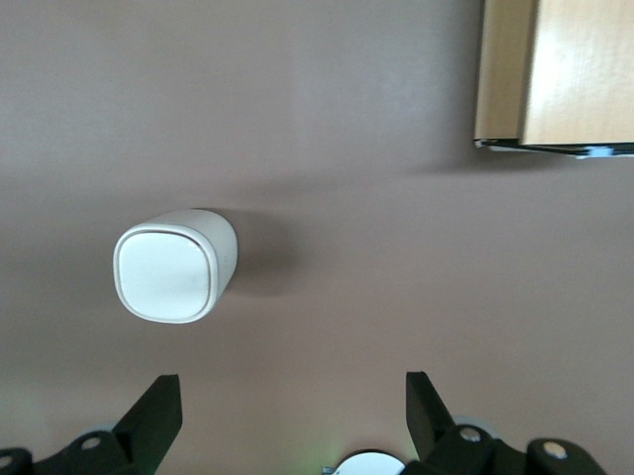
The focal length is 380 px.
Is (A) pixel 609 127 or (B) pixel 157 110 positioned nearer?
(A) pixel 609 127

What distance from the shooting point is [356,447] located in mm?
695

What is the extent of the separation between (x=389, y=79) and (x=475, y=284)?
337 mm

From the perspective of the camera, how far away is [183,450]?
0.714 metres

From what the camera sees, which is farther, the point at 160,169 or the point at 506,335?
the point at 506,335

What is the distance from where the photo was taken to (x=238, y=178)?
22.50 inches

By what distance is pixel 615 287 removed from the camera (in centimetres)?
59.2

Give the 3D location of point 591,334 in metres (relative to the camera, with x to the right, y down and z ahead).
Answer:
(0.440, 0.157, 0.615)

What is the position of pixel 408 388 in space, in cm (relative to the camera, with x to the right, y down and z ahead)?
(3.2, 5.4, 13.8)

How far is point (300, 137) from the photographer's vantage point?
21.71 inches

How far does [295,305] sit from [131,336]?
0.294m

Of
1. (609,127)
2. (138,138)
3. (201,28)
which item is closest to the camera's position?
(609,127)

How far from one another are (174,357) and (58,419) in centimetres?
27.3

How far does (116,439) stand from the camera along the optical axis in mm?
100

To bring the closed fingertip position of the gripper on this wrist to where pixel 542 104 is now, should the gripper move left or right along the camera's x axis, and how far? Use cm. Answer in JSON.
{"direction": "right", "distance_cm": 23.1}

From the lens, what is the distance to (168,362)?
26.14 inches

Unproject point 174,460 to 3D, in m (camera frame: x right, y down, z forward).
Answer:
(-0.280, 0.425, 0.722)

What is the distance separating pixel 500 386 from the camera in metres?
0.647

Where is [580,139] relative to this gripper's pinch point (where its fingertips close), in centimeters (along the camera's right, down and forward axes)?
(27.3, -15.5, 23.0)

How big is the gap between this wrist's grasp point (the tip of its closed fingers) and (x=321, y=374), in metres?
0.533

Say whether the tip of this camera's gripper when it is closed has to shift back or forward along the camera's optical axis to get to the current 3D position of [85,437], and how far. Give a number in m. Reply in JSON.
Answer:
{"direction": "back", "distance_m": 0.061}

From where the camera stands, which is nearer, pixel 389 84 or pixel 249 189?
pixel 389 84

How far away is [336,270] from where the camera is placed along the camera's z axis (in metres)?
0.603

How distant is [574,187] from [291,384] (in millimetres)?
547

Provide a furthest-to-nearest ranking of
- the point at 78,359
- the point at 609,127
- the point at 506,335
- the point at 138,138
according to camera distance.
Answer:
the point at 78,359, the point at 506,335, the point at 138,138, the point at 609,127

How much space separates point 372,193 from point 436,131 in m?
0.125

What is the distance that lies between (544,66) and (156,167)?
0.513m
